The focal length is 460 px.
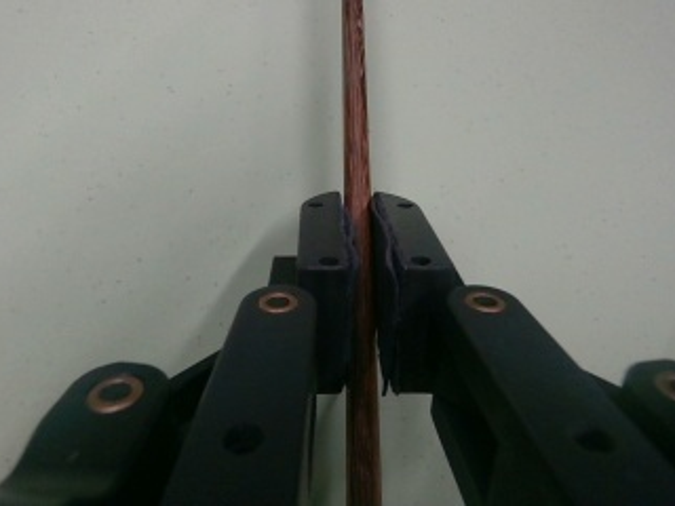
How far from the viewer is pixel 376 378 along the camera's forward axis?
0.302 feet

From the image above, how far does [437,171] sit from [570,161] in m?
0.04

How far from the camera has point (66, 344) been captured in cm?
9.6

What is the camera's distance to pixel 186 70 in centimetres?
12.4

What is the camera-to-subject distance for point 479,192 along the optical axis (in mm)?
126

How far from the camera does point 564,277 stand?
0.12 meters

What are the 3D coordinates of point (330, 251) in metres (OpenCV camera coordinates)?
(-0.001, 0.000, 0.083)

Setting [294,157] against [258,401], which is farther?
[294,157]

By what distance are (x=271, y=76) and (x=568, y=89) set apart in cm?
9.3

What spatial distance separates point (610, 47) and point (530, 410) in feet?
0.50

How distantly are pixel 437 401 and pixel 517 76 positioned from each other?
0.359 feet

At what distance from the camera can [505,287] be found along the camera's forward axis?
0.12m

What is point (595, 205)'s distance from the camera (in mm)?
132

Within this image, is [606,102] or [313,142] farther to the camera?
[606,102]

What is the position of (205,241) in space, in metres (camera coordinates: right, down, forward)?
(-0.032, -0.003, 0.109)

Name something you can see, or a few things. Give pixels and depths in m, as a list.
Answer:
- chopstick [357,104]: 0.123 m

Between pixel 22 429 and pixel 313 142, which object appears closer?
pixel 22 429

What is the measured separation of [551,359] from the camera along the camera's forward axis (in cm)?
6.2
